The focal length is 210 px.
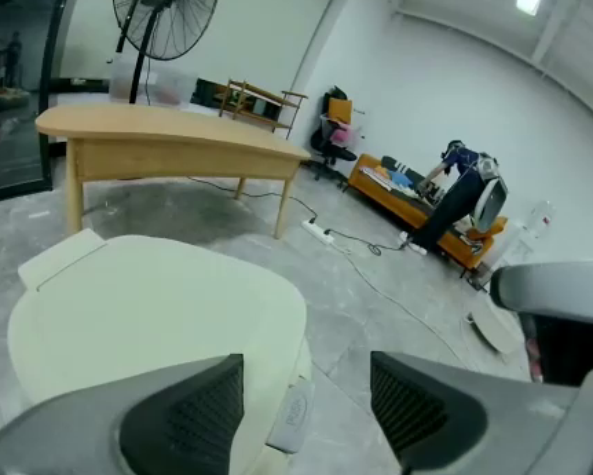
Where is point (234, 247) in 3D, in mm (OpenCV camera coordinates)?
(-275, 41, 908)

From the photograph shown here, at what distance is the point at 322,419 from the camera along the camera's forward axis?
43.7 centimetres

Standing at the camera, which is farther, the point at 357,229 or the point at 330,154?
the point at 330,154

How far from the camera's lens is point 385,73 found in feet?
7.630

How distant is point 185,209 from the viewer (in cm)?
99.1

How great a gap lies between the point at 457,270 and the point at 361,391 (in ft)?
7.319

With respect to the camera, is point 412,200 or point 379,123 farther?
point 379,123

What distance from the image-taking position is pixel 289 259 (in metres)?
0.987

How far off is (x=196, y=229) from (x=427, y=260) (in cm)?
195.4

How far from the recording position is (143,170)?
18.41 inches

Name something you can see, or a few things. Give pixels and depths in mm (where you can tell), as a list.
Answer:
- light wooden table [172, 131]: 457 mm
- black cabinet [22, 69]

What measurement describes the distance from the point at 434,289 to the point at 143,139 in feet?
5.872

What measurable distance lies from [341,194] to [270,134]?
4.953 feet

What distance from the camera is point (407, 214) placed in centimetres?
203.0

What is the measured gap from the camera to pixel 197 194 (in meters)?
1.154

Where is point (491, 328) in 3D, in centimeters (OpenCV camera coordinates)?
(129.2, 58.2, 97.3)

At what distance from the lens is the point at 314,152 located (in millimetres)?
2820

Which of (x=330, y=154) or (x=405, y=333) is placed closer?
(x=405, y=333)
